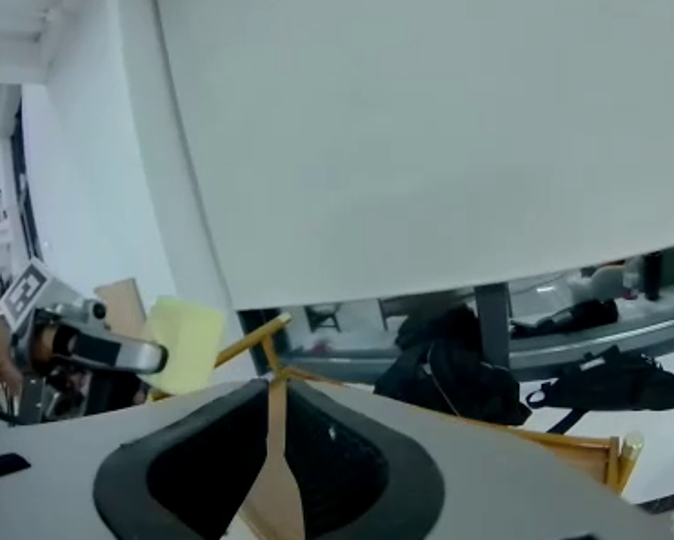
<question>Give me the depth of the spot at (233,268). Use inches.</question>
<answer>Maybe 38.3in.</answer>
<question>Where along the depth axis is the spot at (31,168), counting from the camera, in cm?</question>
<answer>146.9cm or so.</answer>
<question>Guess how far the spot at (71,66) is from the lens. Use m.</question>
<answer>The camera is 0.848m from the spot at (71,66).</answer>
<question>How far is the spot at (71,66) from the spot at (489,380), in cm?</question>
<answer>Estimated: 238.3cm.</answer>
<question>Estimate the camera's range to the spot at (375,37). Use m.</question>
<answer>Depth: 0.587m.</answer>
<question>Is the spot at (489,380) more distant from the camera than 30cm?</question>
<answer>yes</answer>
